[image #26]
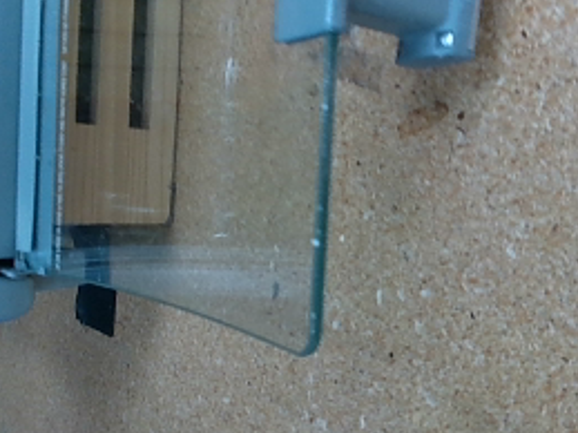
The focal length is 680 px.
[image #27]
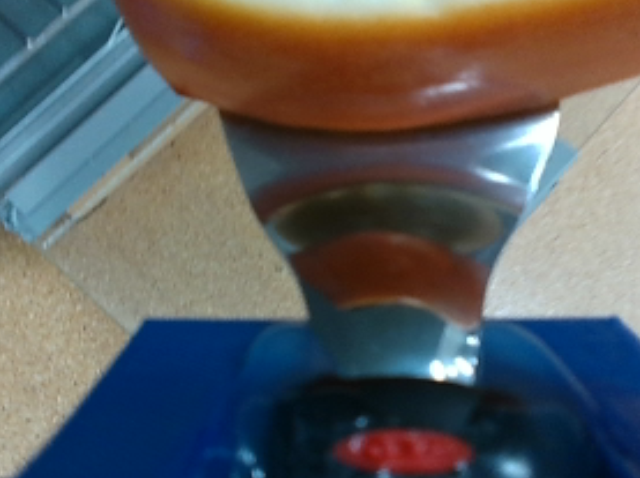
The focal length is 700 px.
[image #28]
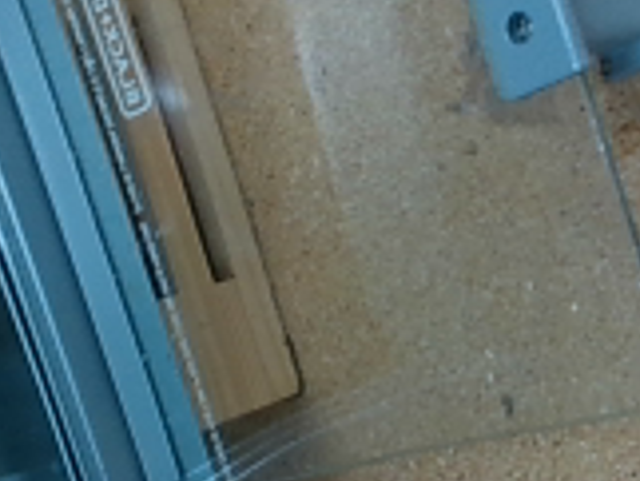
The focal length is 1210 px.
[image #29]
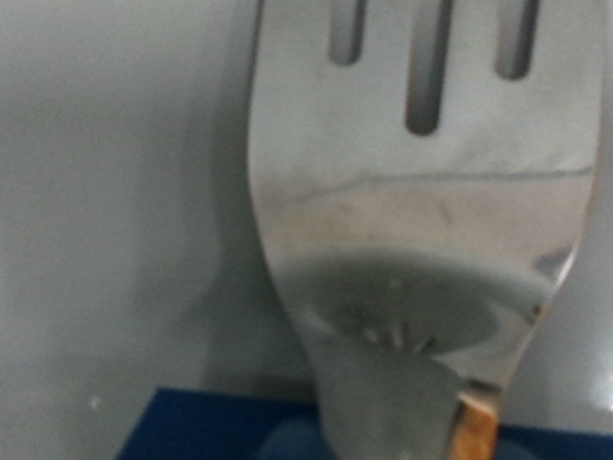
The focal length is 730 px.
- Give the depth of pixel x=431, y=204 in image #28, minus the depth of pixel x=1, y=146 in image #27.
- 5.7 centimetres
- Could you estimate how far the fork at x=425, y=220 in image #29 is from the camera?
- Approx. 8.7 centimetres
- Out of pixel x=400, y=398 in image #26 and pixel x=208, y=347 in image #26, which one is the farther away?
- Pixel x=208, y=347 in image #26
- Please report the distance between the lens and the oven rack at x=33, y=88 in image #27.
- Approx. 31.5 centimetres
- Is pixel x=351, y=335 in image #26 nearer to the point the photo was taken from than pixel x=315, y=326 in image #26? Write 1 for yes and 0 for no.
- 0
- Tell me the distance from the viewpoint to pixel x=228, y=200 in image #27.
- Approx. 39.0 centimetres
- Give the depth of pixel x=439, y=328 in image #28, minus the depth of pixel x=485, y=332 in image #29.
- 28.7 centimetres
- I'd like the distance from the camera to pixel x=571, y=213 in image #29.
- Approx. 8.6 centimetres
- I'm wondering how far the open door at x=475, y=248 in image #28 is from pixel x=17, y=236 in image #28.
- Approx. 13.3 centimetres
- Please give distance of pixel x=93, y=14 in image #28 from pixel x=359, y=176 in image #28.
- Approx. 9.2 centimetres
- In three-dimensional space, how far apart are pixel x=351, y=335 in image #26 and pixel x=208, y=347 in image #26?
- Approx. 9.3 centimetres
